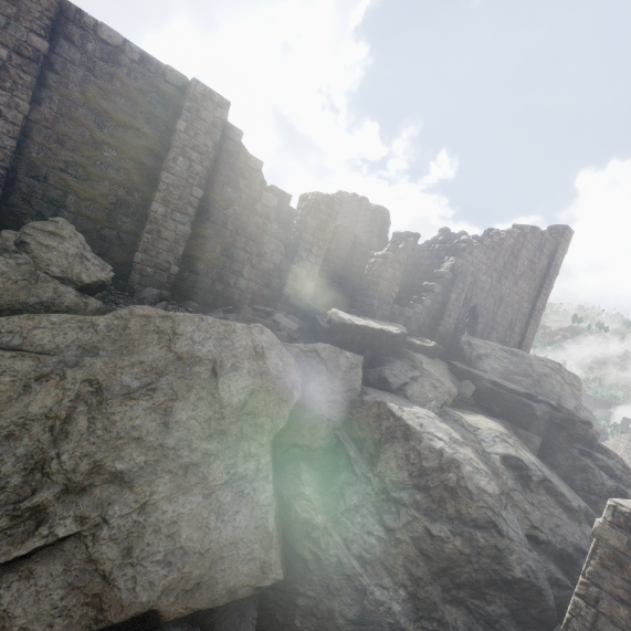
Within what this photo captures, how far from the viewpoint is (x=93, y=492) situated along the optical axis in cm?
645

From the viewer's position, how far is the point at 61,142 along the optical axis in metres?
10.0

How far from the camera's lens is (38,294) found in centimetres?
796

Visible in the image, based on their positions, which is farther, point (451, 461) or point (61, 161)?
point (61, 161)

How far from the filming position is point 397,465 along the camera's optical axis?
8663mm

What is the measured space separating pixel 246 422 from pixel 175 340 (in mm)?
2517

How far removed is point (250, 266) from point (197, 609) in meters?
10.3

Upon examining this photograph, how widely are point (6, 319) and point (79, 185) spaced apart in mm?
5112

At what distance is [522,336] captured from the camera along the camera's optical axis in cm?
2528

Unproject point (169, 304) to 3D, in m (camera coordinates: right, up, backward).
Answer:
(-4.58, 0.33, -11.08)

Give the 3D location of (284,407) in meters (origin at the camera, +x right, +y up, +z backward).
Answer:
(-0.77, -2.30, -8.71)

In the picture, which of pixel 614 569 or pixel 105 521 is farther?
pixel 105 521

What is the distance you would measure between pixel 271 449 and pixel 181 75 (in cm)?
1148

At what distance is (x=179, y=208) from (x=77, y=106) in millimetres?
3591

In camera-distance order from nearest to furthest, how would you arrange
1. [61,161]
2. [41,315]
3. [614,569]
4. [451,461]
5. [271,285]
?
1. [614,569]
2. [41,315]
3. [451,461]
4. [61,161]
5. [271,285]

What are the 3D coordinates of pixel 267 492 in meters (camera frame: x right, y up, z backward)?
(-1.05, -3.93, -7.66)

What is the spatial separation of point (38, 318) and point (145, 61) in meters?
8.41

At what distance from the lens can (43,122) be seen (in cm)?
977

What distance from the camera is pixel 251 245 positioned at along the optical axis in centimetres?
1347

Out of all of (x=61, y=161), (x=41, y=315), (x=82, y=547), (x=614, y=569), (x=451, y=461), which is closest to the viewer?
(x=614, y=569)

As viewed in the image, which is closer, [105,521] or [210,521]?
[105,521]

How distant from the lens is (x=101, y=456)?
6631 mm

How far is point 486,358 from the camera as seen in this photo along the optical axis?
1831cm
